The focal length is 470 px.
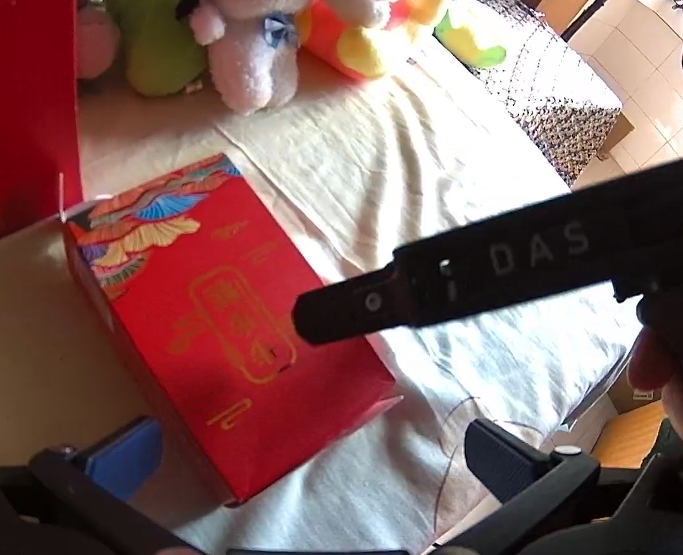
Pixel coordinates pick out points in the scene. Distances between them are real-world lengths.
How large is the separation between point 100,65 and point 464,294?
243 millimetres

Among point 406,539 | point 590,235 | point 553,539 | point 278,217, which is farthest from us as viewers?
point 278,217

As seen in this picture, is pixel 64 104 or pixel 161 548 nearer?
pixel 161 548

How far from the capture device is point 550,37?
96.4cm

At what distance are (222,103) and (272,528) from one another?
0.806ft

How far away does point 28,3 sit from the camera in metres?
0.110

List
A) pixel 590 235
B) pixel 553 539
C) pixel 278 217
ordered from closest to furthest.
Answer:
1. pixel 553 539
2. pixel 590 235
3. pixel 278 217

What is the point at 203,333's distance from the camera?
15.5 cm

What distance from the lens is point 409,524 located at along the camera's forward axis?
19.7 cm

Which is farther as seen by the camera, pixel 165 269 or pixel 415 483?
pixel 415 483

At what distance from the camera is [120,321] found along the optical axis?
0.488 feet

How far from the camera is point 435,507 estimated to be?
20.5 centimetres

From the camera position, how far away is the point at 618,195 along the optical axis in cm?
8.7

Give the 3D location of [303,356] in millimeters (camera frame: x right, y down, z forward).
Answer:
(-13, 28, 163)

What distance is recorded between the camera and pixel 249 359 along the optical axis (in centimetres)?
15.6

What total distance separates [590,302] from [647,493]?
27.9 cm

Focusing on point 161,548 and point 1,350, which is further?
point 1,350

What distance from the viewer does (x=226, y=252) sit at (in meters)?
0.173

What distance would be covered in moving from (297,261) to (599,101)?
991mm

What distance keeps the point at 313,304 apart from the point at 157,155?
0.160 m

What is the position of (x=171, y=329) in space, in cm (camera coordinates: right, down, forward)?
(-5.7, 1.7, 15.1)

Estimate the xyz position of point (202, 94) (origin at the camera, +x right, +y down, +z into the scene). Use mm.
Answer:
(-88, -120, 281)

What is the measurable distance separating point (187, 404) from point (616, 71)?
8.211 feet
